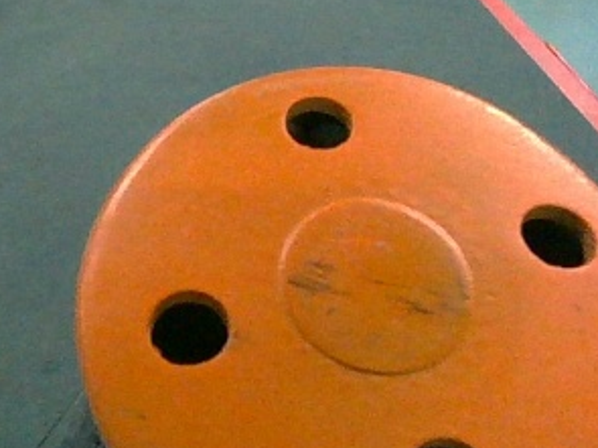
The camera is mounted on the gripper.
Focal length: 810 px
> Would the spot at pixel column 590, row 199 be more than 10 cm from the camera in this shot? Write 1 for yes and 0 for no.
0
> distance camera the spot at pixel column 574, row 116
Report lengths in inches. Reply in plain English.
The spot at pixel column 574, row 116 is at a depth of 28.9 in.
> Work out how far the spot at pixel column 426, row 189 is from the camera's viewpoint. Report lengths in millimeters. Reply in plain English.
The spot at pixel column 426, row 189 lies at roughly 68 mm from the camera.
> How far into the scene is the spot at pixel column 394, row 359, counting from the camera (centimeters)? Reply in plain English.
Relative to the camera, the spot at pixel column 394, row 359 sits at a depth of 6.5 cm.
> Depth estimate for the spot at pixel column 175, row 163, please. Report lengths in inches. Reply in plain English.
The camera sees the spot at pixel column 175, row 163 at a depth of 2.7 in.
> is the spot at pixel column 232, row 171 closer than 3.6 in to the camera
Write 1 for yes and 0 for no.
1
